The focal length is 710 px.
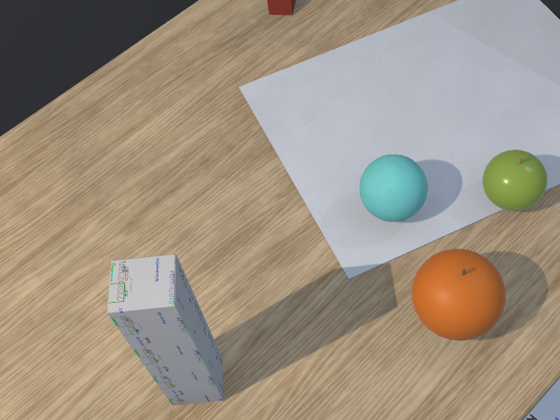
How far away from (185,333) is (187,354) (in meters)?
0.039

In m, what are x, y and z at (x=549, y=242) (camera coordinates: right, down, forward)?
(0.262, 0.032, 0.693)

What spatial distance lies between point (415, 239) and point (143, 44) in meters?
0.437

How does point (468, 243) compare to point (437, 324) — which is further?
point (468, 243)

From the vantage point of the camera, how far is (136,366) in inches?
26.20

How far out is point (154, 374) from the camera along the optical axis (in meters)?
0.577

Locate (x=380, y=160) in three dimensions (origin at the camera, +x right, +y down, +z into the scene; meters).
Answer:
(0.097, -0.048, 0.689)

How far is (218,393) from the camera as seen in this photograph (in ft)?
2.040

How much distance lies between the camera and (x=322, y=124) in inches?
31.50

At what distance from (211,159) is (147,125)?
0.315ft

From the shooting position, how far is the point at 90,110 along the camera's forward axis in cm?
85.0

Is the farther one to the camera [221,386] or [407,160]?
[407,160]

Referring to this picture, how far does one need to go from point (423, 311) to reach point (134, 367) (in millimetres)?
271

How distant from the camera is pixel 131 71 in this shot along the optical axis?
34.64 inches

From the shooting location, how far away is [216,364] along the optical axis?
0.622 m

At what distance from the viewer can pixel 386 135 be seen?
78.3 cm

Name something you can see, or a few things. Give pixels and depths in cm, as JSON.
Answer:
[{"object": "ball", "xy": [393, 187], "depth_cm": 67.0}, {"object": "box", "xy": [166, 327], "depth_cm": 50.4}]

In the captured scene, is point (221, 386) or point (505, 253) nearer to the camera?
point (221, 386)
